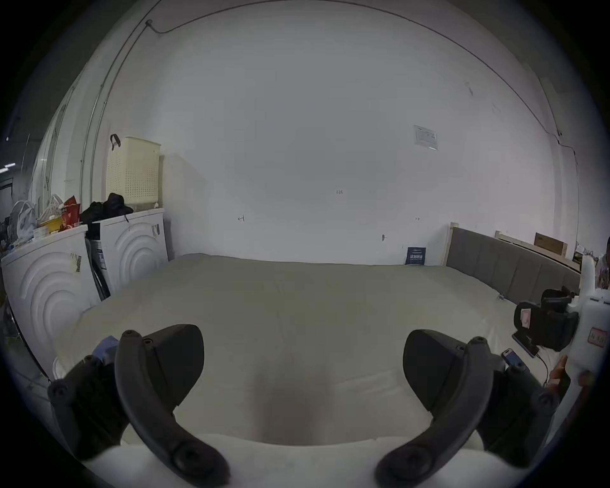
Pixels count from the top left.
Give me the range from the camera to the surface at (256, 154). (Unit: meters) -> 1.059 meters.
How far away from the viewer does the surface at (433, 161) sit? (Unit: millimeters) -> 1054 millimeters.
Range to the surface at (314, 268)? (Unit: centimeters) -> 105.5 centimeters.
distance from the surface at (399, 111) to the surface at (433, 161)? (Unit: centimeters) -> 45.2 centimeters.
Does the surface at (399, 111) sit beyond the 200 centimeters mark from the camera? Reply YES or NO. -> NO.
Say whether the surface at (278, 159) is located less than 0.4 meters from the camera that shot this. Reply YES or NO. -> NO.
